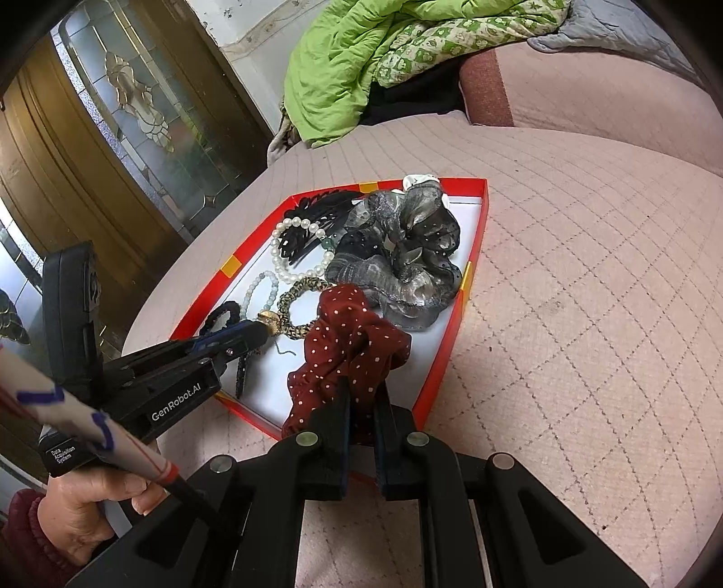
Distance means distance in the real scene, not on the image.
* **distance from the spot at pixel (274, 382) to the spot at pixel (398, 462):** 14.7 cm
* **distant one of the spot at pixel (398, 462), the spot at pixel (468, 524):** the spot at pixel (398, 462)
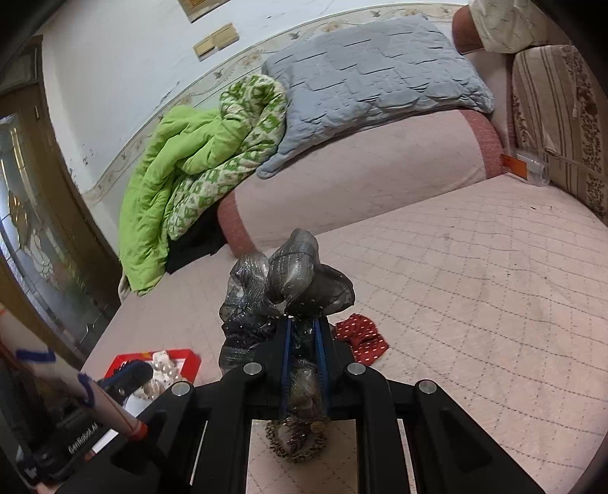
* **distance from the spot at pixel (324, 227) to the spot at pixel (482, 141):** 46.9 cm
* **distant one of the spot at pixel (249, 341), the spot at pixel (482, 141):** the spot at pixel (482, 141)
